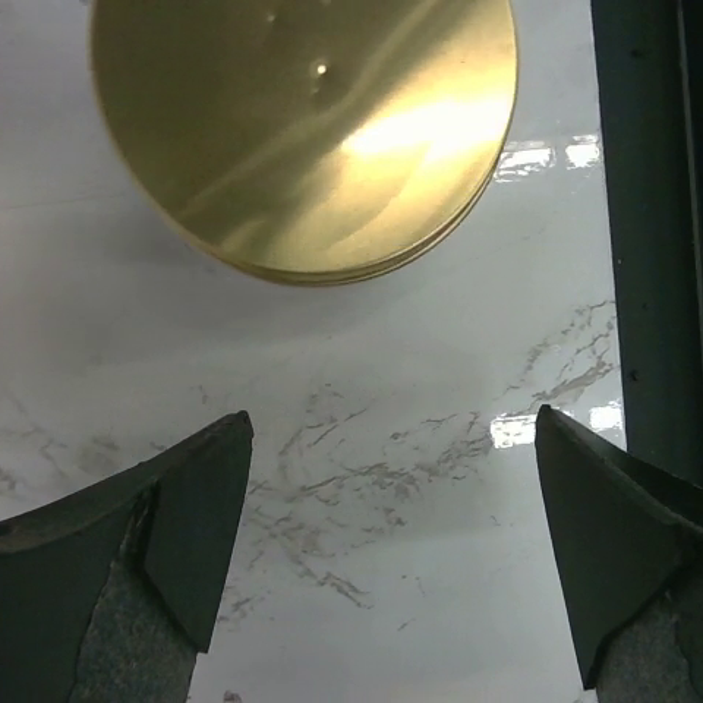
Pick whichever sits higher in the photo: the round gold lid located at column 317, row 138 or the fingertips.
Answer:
The round gold lid located at column 317, row 138.
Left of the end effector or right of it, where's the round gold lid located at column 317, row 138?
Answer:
Left.
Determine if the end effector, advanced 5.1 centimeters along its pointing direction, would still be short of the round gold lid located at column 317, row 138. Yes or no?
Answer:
No.
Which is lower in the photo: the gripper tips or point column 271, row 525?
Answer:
Point column 271, row 525.
